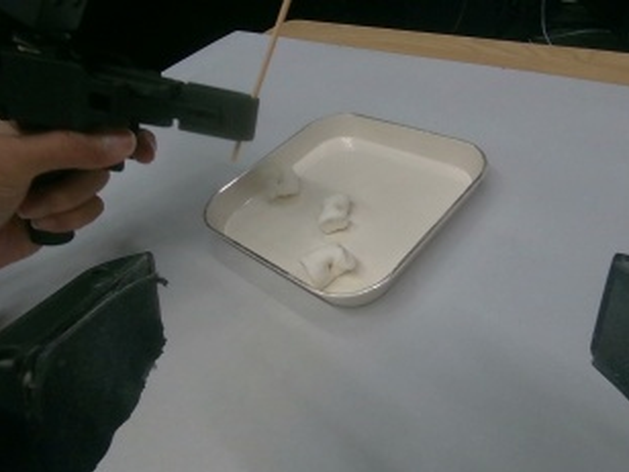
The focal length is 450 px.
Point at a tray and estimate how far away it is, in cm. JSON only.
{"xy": [407, 172], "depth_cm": 31.2}
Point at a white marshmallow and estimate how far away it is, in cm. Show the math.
Pixel: (329, 260)
Opposite edges: (309, 276), (347, 251)
Span in the image = √((347 − 309)² + (276 − 251)²) = 45 px
Actual span ≈ 2.6 cm
Distance = focal length × actual span ÷ span in the image = 450 × 2.6 ÷ 45 = 26.0 cm
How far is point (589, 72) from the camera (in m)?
0.390
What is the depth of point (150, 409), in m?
0.223
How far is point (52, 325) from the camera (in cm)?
6.1
